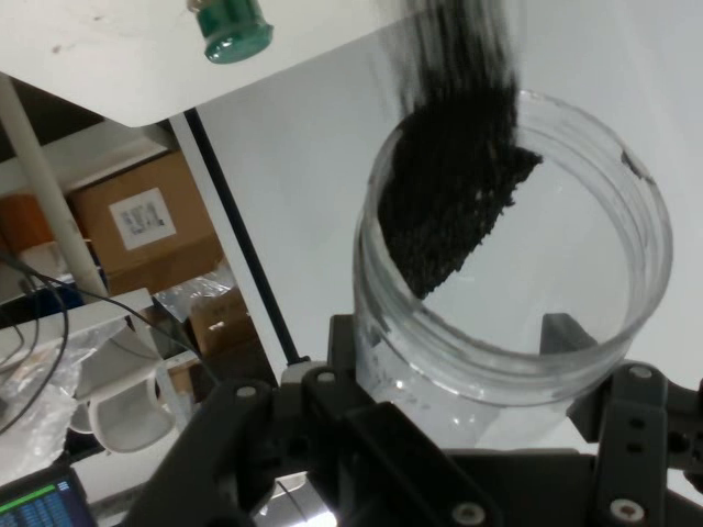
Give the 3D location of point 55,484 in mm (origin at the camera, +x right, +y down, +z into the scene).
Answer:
(-380, 285, 859)

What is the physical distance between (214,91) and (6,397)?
95.6 centimetres

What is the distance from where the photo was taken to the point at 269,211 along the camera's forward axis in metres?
1.074

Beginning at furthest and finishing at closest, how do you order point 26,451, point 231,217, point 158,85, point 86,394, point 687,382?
point 86,394
point 26,451
point 687,382
point 231,217
point 158,85

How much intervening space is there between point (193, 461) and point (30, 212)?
3.757 feet

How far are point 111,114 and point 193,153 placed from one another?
35.3 cm

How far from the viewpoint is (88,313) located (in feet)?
3.064

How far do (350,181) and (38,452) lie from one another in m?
1.009

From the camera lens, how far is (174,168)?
1260mm

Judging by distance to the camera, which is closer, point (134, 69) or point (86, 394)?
point (134, 69)

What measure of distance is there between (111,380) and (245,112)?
61.89 inches

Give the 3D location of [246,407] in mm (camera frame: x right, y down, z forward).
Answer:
(-21, 29, 132)

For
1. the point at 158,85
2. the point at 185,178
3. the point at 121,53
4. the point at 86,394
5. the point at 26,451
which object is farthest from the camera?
the point at 86,394

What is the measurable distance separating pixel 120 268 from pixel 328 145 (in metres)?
0.519

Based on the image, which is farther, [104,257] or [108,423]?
[108,423]

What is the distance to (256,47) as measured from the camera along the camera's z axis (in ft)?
1.151

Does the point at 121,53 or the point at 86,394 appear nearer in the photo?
the point at 121,53

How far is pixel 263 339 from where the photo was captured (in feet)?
3.605

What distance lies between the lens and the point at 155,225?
4.188 feet

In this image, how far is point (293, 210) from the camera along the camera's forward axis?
3.506 feet

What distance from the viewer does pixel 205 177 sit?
41.38 inches

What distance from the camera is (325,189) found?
3.466 feet

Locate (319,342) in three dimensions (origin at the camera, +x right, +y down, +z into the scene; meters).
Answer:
(-0.055, 0.132, 1.097)
